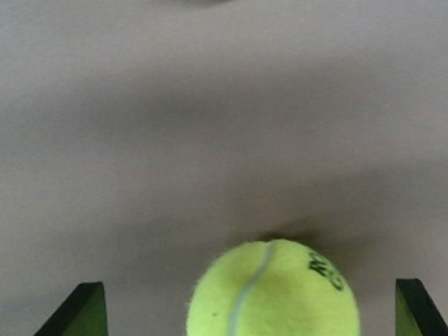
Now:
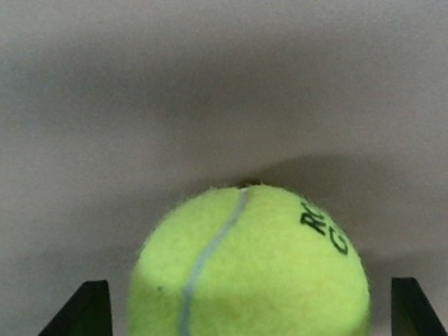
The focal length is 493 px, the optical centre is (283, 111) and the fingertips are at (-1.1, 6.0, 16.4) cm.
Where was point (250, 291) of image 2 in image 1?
[275, 316]
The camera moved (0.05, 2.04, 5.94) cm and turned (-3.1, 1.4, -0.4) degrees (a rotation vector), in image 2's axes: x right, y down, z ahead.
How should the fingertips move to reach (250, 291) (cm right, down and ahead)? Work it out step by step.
Same point in image 1: (275, 316)
Lens distortion: small, but the shift is too small to rely on once the turn is undone
Estimated depth ≈ 11.6 cm
Right of the camera = (x - centre x) * depth / focal length = (250 - 283) * 11.6 / 493 = -0.8 cm
Down from the camera = (y - centre y) * depth / focal length = (291 - 111) * 11.6 / 493 = 4.2 cm
Offset = (right, down, depth) - fingertips = (-0.8, 4.2, 11.6) - (-1.1, 6.0, 16.4) = (0.3, -1.8, -4.8) cm
Between the fingers? no
